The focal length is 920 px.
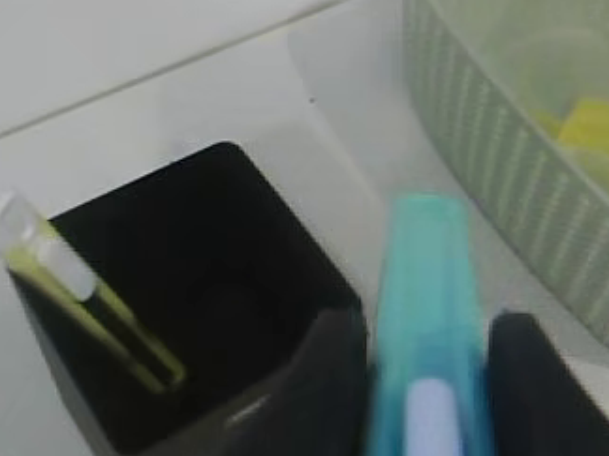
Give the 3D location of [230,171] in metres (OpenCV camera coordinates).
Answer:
(-0.023, -0.018, 0.291)

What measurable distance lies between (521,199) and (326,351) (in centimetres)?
25.7

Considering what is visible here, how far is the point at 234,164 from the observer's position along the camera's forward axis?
292 millimetres

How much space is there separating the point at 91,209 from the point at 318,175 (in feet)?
0.504

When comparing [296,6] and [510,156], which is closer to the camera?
[510,156]

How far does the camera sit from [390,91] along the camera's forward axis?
0.447 m

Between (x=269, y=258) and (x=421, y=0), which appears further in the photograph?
(x=421, y=0)

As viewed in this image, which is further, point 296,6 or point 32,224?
point 296,6

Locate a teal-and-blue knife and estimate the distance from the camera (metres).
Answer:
[425, 432], 0.092 metres

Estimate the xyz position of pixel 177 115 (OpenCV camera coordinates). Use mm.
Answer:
(-58, -52, 430)

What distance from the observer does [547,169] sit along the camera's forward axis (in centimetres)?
32.2

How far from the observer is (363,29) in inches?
18.48

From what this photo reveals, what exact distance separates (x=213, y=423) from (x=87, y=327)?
0.054 m

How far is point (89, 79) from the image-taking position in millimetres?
440

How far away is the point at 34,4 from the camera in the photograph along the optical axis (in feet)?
1.521

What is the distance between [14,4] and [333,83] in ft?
0.524

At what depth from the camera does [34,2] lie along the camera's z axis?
0.465 meters

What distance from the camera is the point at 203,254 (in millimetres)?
276
